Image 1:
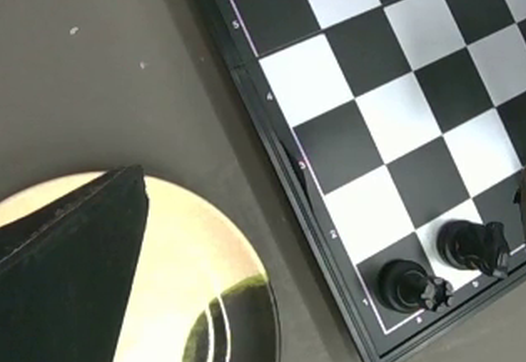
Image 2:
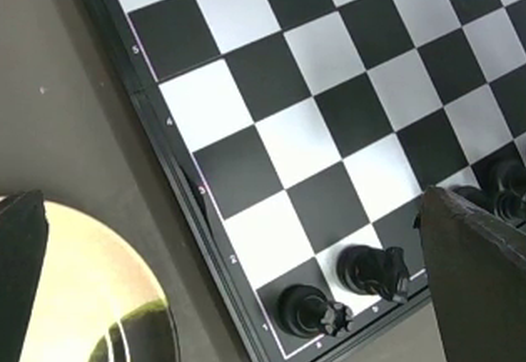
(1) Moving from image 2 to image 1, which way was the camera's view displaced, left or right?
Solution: left
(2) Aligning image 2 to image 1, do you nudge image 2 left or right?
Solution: right
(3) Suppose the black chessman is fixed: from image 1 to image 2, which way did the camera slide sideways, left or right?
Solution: right
